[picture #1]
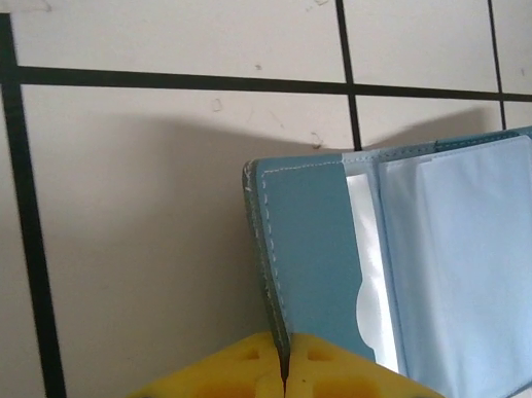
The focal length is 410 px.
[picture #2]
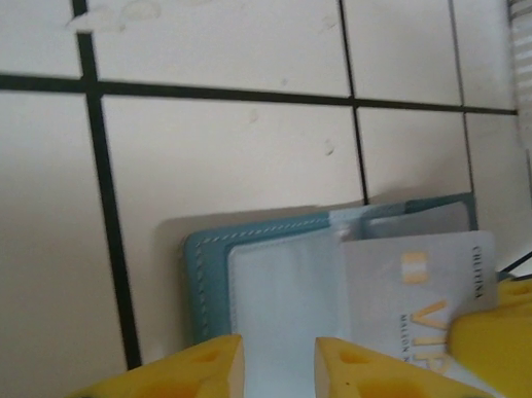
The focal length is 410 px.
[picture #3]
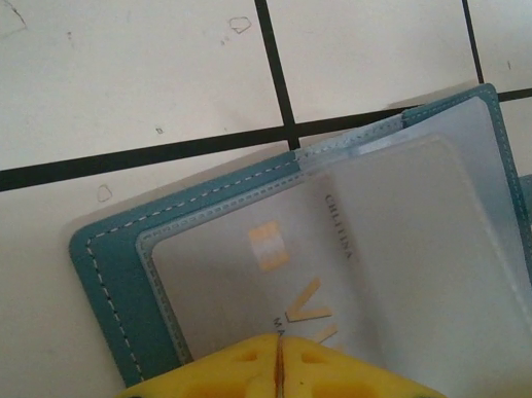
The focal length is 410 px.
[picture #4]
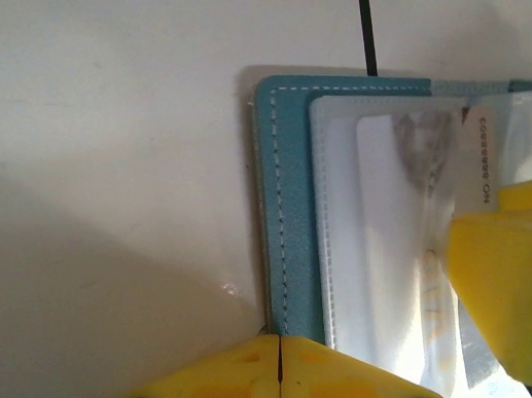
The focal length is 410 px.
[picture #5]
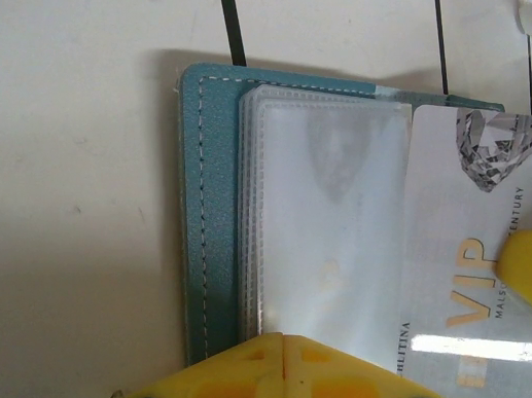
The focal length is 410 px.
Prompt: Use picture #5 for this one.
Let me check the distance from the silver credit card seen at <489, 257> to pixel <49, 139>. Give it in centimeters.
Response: 11.6 centimeters.

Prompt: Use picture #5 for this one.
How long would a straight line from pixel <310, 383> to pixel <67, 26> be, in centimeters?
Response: 7.5 centimeters.

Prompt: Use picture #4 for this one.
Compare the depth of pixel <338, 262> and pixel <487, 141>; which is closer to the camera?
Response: Pixel <338, 262>.

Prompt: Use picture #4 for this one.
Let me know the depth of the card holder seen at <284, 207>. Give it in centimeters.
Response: 8.8 centimeters.

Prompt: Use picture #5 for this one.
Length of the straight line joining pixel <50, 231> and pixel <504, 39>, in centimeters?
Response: 21.4 centimeters.

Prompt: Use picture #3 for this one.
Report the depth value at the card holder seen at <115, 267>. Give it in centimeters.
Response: 8.5 centimeters.

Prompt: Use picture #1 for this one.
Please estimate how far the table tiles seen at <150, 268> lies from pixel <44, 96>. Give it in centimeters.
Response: 4.5 centimeters.

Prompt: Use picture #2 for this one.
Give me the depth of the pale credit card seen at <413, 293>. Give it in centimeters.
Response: 14.0 centimeters.

